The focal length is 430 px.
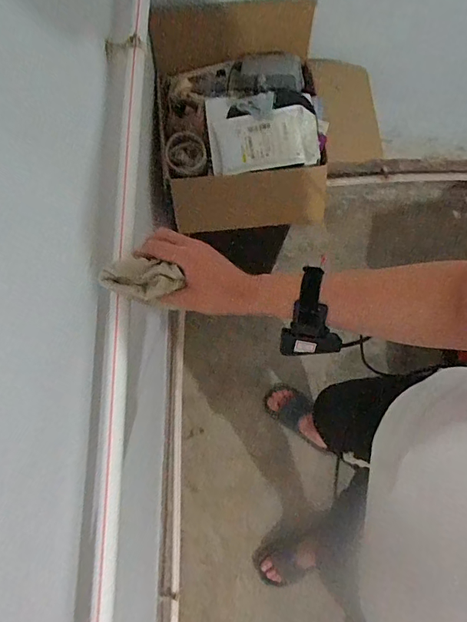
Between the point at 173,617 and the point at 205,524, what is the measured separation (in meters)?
0.244

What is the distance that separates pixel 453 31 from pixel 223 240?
704mm

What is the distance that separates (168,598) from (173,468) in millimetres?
343

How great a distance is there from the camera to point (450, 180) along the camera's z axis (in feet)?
4.901

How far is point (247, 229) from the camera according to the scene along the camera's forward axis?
1.010m

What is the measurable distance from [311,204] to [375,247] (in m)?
0.881

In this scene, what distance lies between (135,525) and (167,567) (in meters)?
0.154

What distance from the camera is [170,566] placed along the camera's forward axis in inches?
49.21

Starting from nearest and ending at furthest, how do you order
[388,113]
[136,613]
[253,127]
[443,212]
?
1. [253,127]
2. [136,613]
3. [388,113]
4. [443,212]

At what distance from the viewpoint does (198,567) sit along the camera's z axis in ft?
4.232

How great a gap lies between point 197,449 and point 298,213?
0.799 m

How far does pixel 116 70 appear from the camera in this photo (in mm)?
592

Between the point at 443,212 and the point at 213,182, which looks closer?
the point at 213,182

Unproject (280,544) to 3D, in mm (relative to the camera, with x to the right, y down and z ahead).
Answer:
(145, 715, 1329)

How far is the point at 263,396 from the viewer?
1444 millimetres

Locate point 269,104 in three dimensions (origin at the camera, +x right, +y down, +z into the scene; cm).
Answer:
(7.5, -43.5, 91.4)

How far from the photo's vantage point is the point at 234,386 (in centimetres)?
145.0

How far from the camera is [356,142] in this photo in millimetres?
1391

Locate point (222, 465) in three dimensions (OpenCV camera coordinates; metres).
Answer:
(-0.035, 0.491, 1.375)

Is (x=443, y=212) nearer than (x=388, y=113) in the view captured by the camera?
No

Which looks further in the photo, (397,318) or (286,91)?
(286,91)

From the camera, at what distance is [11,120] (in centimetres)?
59.4

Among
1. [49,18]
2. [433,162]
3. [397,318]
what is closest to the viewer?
[397,318]
